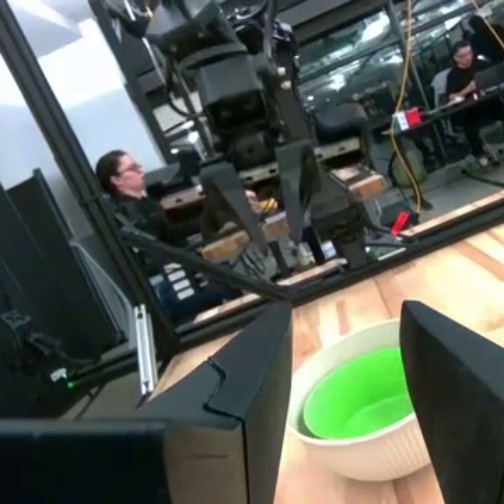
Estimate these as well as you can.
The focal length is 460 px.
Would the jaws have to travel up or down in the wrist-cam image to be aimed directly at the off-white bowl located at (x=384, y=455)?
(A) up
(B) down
(B)
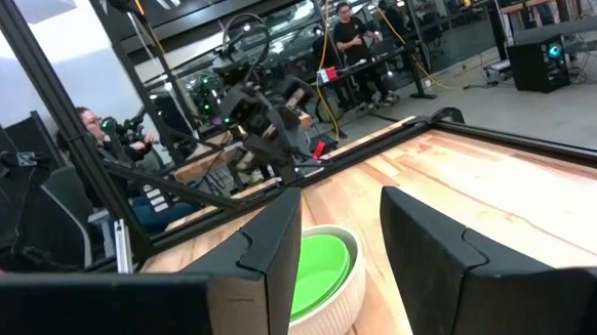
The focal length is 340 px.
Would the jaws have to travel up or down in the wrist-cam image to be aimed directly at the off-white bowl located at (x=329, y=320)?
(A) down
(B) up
(A)
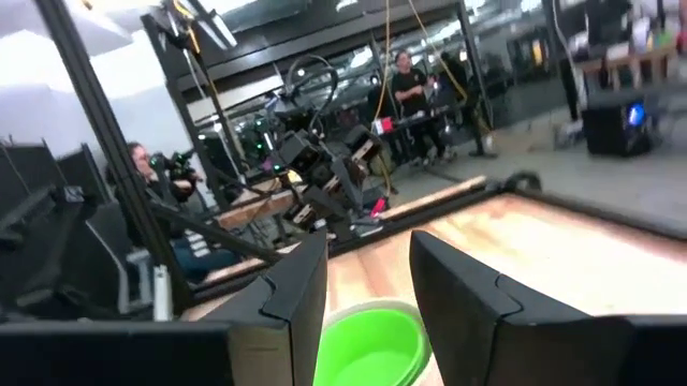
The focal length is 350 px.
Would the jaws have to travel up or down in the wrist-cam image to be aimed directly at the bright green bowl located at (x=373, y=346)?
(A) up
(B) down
(B)
